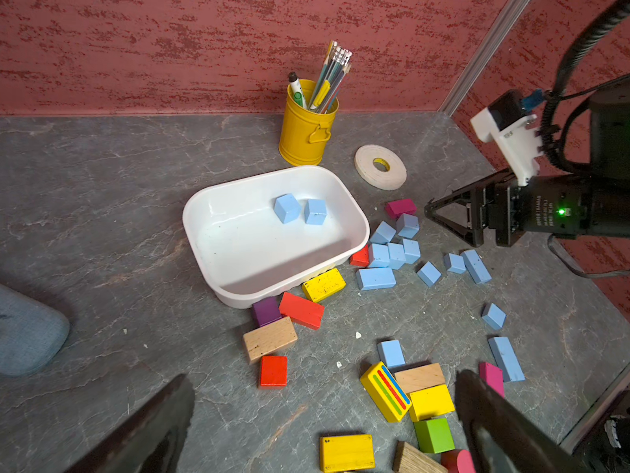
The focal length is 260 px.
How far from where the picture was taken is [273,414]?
0.307m

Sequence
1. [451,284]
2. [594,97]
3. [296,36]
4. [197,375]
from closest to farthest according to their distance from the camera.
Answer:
[594,97], [197,375], [451,284], [296,36]

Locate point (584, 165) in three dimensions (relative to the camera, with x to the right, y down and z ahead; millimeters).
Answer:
(260, -64, 246)

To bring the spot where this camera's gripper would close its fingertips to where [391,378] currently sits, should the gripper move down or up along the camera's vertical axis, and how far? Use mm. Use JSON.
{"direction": "down", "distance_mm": 116}

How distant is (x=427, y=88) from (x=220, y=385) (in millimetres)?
834

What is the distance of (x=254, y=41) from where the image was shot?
0.482 m

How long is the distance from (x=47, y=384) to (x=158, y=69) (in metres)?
0.448

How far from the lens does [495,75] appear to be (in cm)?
71.4

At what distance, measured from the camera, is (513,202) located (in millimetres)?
271

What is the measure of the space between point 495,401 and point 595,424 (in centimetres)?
54.9

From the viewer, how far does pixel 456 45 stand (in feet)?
2.204

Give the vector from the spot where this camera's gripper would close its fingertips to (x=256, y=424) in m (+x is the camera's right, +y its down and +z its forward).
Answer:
(-0.068, 0.146, 0.203)

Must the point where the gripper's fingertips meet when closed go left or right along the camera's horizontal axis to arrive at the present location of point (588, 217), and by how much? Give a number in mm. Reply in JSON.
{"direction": "right", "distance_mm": 250}

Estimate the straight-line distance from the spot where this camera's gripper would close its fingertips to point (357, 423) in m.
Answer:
0.283

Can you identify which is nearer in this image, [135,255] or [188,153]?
[135,255]

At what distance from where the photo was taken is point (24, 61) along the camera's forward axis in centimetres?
39.8

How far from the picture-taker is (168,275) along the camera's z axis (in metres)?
0.357

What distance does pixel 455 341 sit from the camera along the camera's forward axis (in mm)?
413

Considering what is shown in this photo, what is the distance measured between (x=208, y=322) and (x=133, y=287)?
0.101 metres

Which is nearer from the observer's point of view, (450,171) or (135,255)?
(135,255)

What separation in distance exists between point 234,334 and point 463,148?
2.431ft

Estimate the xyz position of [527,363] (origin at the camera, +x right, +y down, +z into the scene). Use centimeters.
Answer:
(35.2, 19.6, 42.6)

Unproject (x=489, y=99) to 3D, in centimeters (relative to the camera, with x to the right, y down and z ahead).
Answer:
(50.1, -36.7, 74.1)

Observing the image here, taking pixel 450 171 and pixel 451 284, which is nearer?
pixel 451 284

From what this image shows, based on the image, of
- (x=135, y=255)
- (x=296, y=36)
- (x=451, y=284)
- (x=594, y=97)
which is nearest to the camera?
(x=594, y=97)

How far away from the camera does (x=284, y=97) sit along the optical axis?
0.601m

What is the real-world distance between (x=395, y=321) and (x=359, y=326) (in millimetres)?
64
